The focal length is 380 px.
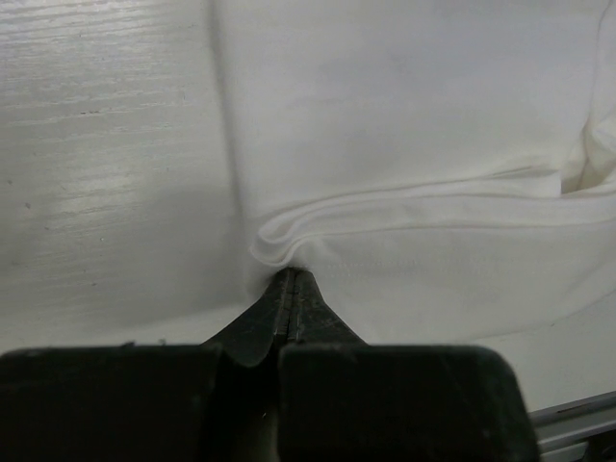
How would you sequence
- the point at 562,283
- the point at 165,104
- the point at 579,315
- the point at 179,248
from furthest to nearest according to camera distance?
the point at 579,315
the point at 562,283
the point at 179,248
the point at 165,104

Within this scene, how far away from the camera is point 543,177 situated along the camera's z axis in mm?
147

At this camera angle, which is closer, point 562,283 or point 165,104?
point 165,104

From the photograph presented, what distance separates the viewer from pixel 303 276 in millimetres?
134

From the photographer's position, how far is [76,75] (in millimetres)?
107

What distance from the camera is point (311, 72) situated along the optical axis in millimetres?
119

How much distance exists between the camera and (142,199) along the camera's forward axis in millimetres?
128

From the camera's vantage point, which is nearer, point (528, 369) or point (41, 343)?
point (41, 343)

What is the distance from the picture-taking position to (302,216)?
13.9cm

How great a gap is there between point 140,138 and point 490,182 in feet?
0.418

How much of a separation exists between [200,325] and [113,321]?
0.111 ft

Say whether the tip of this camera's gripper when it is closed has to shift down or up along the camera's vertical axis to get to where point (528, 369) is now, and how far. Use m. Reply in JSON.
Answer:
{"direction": "down", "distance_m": 0.063}

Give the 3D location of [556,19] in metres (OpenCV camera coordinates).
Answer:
(0.082, -0.073, 0.125)

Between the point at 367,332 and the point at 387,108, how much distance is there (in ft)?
0.332

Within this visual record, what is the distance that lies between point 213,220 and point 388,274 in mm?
75

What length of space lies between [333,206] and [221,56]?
6.2 cm

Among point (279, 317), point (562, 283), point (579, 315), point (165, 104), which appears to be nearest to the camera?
point (279, 317)

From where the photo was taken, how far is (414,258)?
15.5 centimetres

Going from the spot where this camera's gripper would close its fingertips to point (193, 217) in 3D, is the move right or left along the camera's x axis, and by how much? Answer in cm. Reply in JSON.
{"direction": "left", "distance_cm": 3.6}

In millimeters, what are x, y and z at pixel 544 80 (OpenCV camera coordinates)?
(83, -56, 132)

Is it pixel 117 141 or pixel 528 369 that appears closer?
pixel 117 141

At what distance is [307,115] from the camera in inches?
4.92

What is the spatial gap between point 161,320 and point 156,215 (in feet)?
0.154

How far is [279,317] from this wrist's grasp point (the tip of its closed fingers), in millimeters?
54

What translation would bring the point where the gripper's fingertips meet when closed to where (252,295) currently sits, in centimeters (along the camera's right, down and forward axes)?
(-1.8, 0.8, 0.7)

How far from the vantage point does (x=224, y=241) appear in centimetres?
14.2

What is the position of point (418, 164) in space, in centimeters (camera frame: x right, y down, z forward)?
(4.0, -2.7, 13.9)
